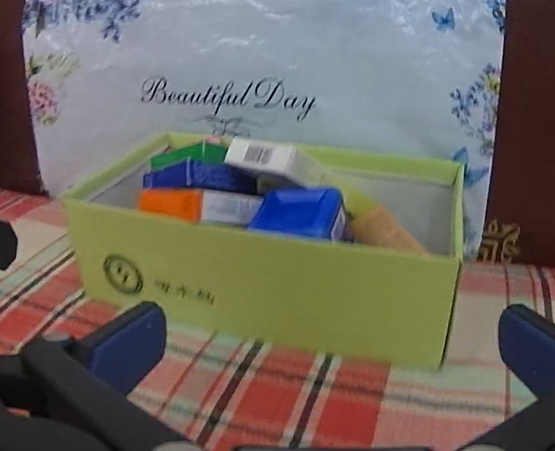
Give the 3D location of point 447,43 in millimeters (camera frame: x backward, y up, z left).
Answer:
(-377, 143, -133)

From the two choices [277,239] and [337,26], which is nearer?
[277,239]

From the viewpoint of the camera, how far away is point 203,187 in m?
0.348

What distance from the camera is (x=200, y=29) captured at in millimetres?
433

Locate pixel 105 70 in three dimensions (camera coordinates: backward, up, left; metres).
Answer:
(-0.478, 0.148, 0.173)

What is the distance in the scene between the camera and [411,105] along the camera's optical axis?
1.332 ft

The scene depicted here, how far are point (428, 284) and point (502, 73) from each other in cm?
20.0

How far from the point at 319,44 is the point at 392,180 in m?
0.129

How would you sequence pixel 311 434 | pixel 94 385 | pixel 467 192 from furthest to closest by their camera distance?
pixel 467 192, pixel 311 434, pixel 94 385

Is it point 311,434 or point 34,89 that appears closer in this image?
point 311,434

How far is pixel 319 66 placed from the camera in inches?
16.38

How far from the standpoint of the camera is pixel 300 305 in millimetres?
324

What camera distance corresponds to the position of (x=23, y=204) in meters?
0.548

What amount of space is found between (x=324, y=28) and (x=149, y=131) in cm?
20.0

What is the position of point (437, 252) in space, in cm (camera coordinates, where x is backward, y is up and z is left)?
(-43.5, -2.5, -13.7)

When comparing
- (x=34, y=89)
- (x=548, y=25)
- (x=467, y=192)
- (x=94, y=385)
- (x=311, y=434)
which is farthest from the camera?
(x=34, y=89)

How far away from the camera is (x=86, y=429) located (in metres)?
0.070

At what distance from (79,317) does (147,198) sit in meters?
0.110

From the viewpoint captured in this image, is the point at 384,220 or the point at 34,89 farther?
the point at 34,89

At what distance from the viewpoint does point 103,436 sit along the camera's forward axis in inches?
2.59

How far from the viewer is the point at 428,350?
0.312 m

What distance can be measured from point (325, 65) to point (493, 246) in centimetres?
21.8

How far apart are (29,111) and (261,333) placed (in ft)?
1.259
